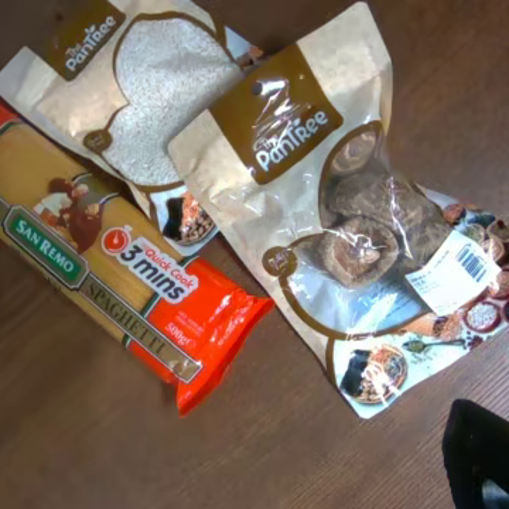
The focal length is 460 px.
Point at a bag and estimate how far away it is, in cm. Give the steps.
Position in the image: (398, 273)
Endpoints: (258, 69), (461, 354)
Apparent span = sqrt((461 - 258)^2 + (354 - 69)^2) = 350 px
Actual span ≈ 22.5 cm
Depth = focal length * actual span / apparent span = 460 * 22.5 / 350 = 29.6 cm
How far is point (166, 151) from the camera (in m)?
0.335
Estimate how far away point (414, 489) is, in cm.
29.9
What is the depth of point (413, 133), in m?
0.324
